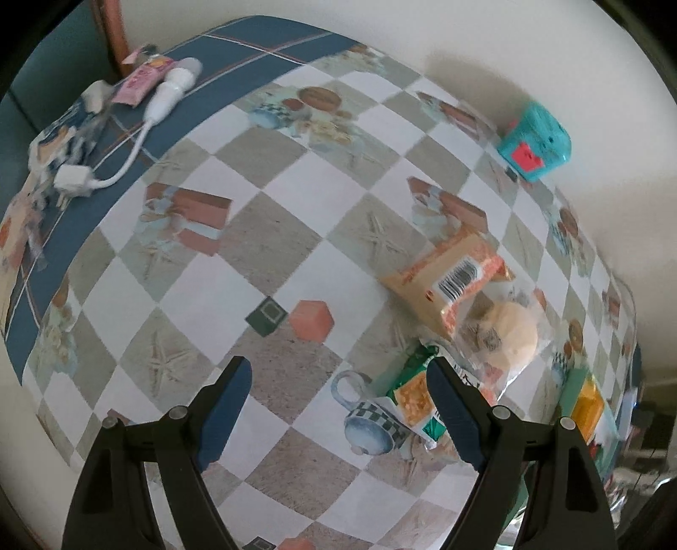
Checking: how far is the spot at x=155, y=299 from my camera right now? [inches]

6.4

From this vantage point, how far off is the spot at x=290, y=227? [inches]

7.6

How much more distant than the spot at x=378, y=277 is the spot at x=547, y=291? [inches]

1.4

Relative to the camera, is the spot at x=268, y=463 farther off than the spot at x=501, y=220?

no

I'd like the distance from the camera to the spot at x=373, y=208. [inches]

8.3

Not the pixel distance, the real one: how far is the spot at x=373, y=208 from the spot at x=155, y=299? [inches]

7.5

